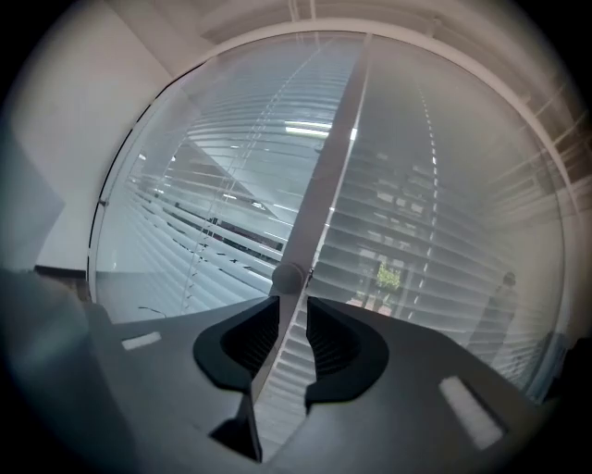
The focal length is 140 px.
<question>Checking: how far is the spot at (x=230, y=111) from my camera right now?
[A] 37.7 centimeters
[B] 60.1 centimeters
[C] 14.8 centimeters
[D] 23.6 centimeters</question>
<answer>[D] 23.6 centimeters</answer>
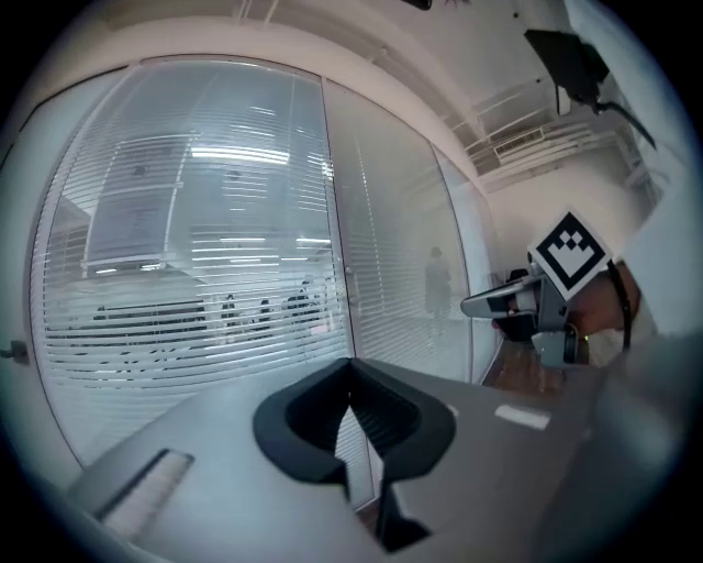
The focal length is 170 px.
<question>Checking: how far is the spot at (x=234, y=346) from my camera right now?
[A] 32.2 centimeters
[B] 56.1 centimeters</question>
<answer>[A] 32.2 centimeters</answer>
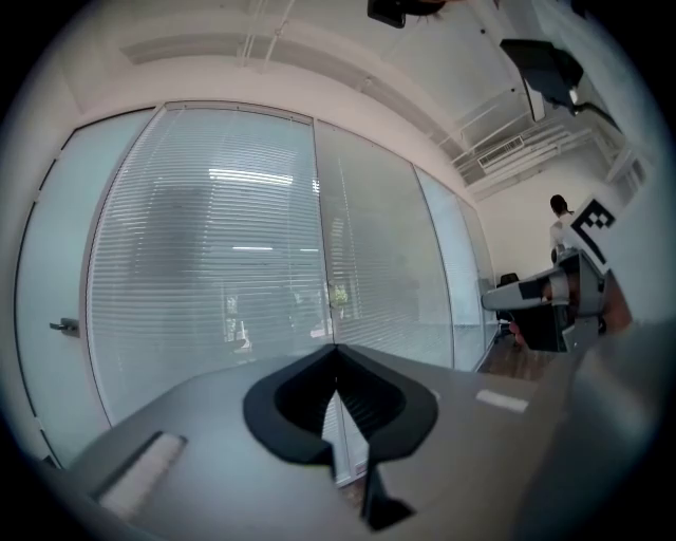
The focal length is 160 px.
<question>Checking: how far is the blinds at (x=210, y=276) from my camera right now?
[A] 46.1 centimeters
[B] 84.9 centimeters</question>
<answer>[A] 46.1 centimeters</answer>
